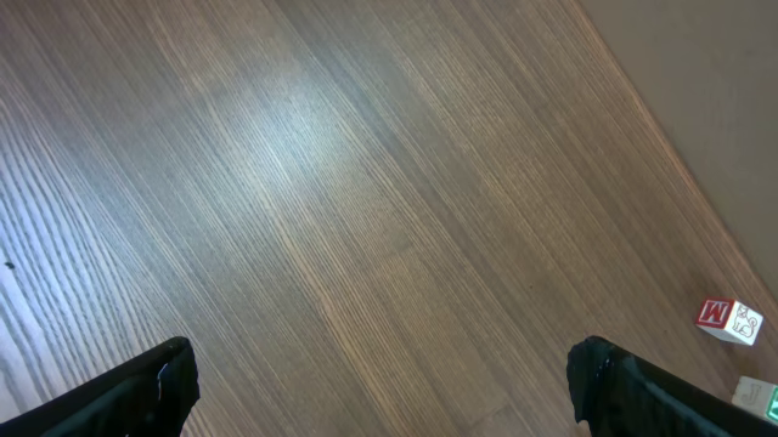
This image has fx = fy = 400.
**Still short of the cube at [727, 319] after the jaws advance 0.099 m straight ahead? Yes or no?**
Yes.

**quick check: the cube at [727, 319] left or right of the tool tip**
The cube at [727, 319]? right.

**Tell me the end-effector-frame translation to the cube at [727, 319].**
Go 0.300 m right, 0.161 m down and 0.203 m forward.

